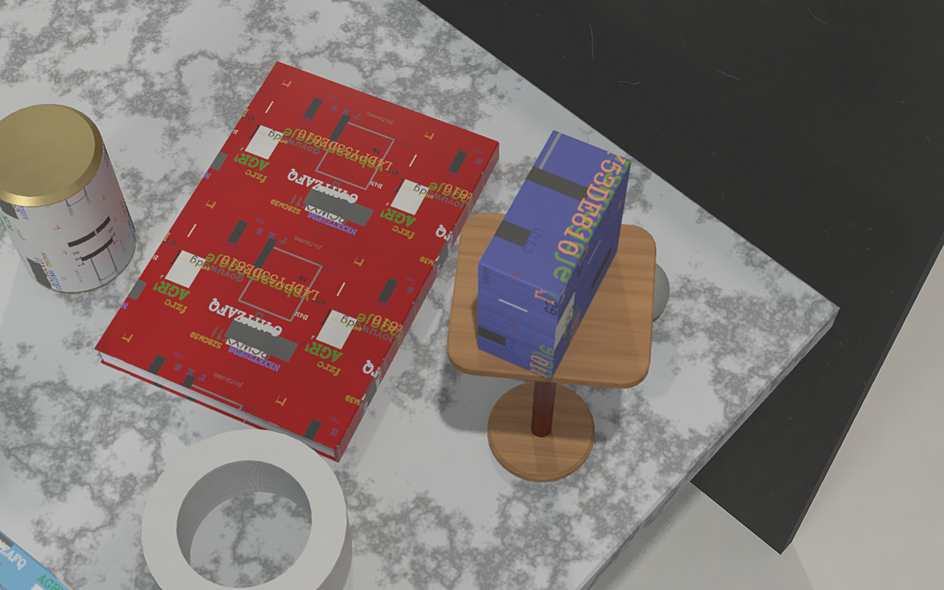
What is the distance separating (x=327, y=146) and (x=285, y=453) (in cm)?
23.6

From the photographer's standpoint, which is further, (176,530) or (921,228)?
(921,228)

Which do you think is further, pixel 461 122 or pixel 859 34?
pixel 461 122

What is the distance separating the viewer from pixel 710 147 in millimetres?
1199

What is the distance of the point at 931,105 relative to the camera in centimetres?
98.4

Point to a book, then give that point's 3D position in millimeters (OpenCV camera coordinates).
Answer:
[302, 259], at (-108, -23, 981)

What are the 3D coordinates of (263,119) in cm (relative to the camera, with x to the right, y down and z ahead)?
(-14.0, -11.8, 103.5)

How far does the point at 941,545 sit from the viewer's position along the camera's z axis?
1.63 m

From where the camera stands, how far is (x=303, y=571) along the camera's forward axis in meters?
0.85

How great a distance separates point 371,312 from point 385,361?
34mm

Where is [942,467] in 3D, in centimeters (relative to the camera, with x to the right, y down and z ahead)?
(51.2, 18.7, 167.6)

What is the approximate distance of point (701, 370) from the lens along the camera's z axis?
3.162ft

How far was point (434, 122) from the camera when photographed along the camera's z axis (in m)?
1.03

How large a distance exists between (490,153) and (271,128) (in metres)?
0.15

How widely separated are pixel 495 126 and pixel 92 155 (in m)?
0.28

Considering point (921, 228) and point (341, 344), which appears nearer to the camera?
point (341, 344)

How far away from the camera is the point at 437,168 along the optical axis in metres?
1.01

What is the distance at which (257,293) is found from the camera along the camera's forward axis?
0.97m
